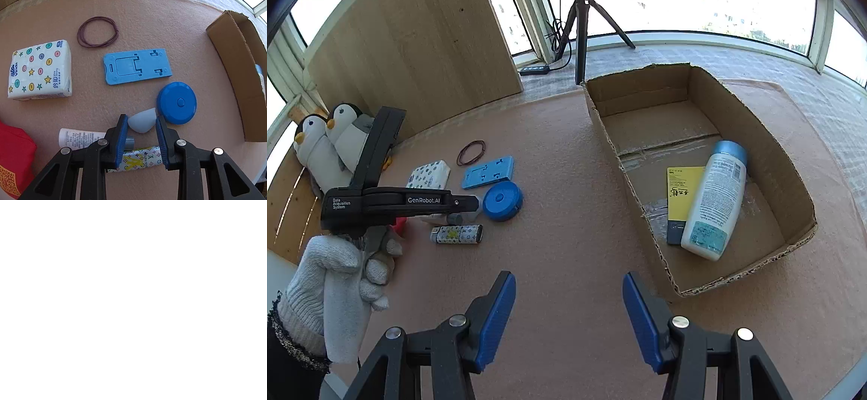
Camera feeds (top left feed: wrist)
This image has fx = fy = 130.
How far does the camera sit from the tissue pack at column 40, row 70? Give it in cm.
8.6 centimetres.
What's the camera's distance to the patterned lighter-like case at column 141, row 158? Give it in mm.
106 millimetres.
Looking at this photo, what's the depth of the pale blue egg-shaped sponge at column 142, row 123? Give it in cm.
12.1 centimetres.
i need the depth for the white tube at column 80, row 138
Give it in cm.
10.0 centimetres.
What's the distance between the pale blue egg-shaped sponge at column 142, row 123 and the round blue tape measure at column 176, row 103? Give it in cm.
4.4 centimetres.
